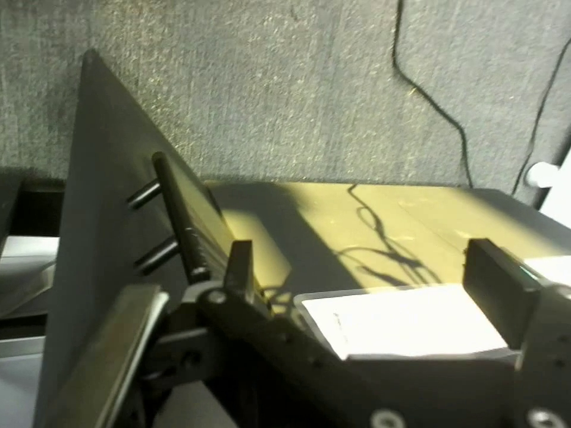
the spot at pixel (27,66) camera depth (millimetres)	737
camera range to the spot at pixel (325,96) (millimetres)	924
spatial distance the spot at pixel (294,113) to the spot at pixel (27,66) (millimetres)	491
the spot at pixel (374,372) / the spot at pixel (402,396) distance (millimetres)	8
